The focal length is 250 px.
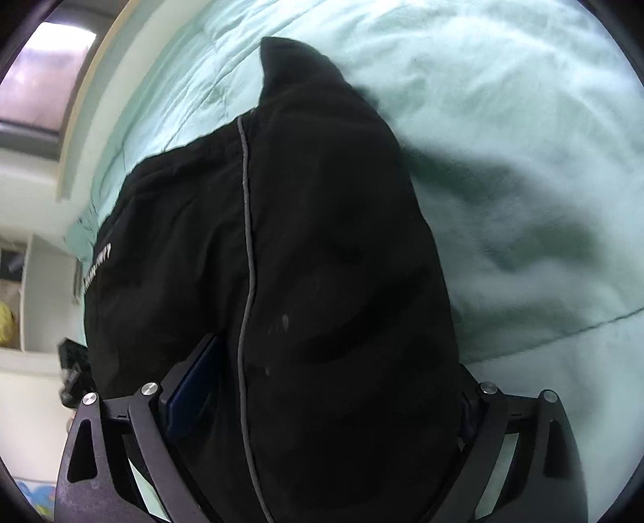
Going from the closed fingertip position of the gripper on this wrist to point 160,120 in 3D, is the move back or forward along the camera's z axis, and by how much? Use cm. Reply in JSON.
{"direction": "forward", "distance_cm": 17.0}

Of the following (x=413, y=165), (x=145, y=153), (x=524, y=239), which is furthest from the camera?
(x=145, y=153)

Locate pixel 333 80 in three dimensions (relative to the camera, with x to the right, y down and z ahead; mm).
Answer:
(7, -101, 104)

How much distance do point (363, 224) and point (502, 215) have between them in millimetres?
56

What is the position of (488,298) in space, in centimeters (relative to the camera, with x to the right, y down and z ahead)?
(6.2, 1.0, 7.7)

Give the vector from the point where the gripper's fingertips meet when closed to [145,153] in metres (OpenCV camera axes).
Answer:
(-0.320, -0.250, 0.201)

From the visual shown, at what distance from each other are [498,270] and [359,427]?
0.07 metres

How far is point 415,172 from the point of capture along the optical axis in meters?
0.09

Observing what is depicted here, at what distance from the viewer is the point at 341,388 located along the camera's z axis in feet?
0.22

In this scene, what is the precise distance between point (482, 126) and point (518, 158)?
0.066 feet

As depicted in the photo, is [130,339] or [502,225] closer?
[502,225]

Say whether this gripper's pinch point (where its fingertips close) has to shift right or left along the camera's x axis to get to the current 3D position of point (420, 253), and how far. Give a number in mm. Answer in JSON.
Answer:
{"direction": "right", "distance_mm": 32}

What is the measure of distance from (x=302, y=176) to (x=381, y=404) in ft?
0.27

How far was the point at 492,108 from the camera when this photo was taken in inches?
2.70

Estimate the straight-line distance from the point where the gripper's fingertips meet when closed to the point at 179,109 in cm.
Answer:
36.2

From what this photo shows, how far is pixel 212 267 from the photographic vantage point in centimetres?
10.9

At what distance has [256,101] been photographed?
160 millimetres

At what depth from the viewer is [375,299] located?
0.242 feet

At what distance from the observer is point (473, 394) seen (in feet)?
0.22

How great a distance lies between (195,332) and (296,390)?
63mm

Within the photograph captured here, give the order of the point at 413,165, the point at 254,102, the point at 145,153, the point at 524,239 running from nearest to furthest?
the point at 524,239 → the point at 413,165 → the point at 254,102 → the point at 145,153

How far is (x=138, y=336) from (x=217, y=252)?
0.07m

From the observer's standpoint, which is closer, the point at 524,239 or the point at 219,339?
the point at 524,239

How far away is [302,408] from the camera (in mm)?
68

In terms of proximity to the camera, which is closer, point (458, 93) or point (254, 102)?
point (458, 93)

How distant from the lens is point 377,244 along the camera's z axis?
0.08m

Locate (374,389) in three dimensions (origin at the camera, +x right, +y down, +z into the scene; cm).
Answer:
(1.6, 3.5, 6.6)
